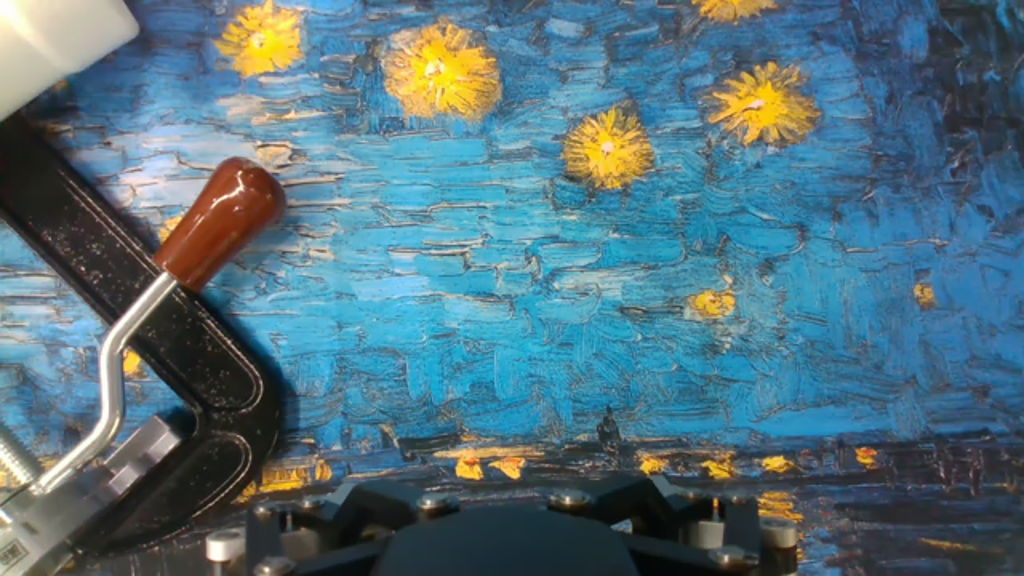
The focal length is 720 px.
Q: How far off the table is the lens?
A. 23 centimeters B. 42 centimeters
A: B. 42 centimeters
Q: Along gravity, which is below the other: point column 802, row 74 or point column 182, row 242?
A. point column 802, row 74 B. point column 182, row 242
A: A. point column 802, row 74
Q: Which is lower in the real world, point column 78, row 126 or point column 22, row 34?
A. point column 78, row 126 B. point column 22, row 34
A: A. point column 78, row 126
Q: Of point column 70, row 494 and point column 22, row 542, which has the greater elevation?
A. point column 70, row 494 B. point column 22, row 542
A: B. point column 22, row 542
